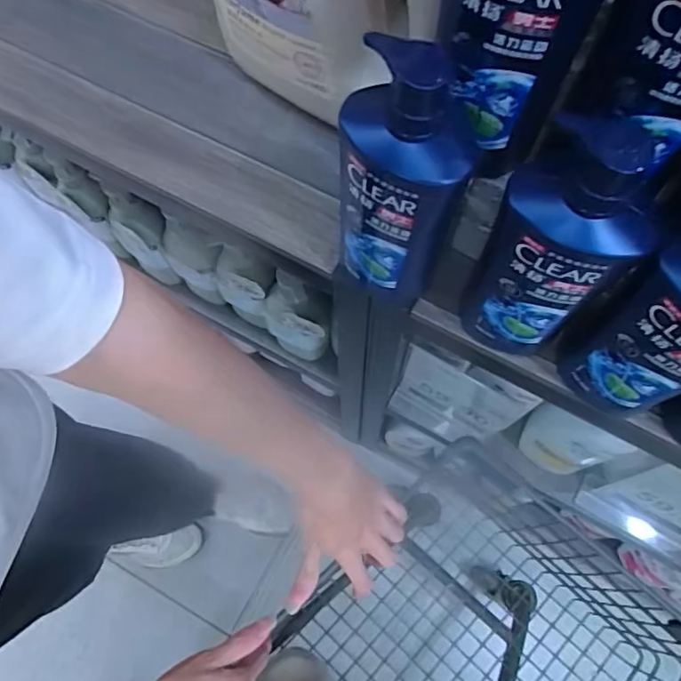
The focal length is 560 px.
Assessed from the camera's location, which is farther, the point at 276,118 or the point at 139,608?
the point at 139,608

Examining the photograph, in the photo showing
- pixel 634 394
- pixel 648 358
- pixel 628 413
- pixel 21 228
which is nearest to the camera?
pixel 21 228

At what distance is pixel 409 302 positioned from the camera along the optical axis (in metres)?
0.495

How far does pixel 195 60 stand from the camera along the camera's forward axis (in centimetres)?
59.2

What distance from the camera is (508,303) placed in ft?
1.318

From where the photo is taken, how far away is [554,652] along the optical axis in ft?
2.405

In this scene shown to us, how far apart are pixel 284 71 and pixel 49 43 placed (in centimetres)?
28.7

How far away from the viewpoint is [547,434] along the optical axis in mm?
702

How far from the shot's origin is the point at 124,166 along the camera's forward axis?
1.803 ft

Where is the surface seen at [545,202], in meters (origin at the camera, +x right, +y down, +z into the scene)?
(0.123, -0.083, 0.337)

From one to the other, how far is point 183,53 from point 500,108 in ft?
1.300

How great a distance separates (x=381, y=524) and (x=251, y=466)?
2.173 ft

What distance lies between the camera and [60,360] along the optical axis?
25.2 cm

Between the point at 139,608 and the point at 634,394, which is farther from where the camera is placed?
the point at 139,608

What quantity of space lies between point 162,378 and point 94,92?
42.8cm

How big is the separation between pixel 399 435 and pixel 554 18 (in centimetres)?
78.3

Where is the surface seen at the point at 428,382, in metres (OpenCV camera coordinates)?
(0.115, 0.055, 0.737)

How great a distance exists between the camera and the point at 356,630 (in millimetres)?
766

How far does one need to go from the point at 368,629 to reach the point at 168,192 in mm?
616

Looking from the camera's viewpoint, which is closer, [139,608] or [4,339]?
[4,339]

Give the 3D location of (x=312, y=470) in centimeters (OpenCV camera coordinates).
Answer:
(-2.1, 10.0, 43.2)

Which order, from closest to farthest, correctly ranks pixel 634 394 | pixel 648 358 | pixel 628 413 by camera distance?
pixel 648 358 → pixel 634 394 → pixel 628 413

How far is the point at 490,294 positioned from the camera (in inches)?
16.17
